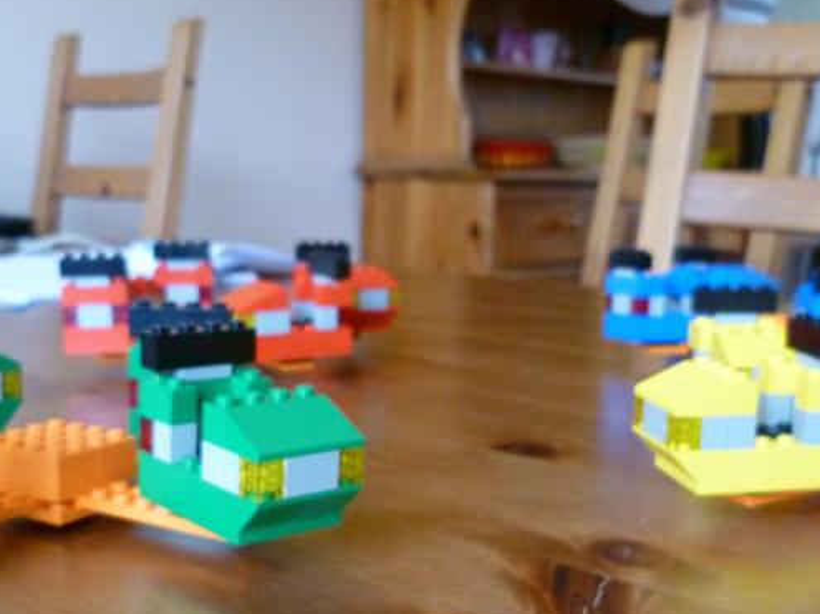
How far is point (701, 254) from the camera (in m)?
0.659
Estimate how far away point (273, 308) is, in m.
0.565
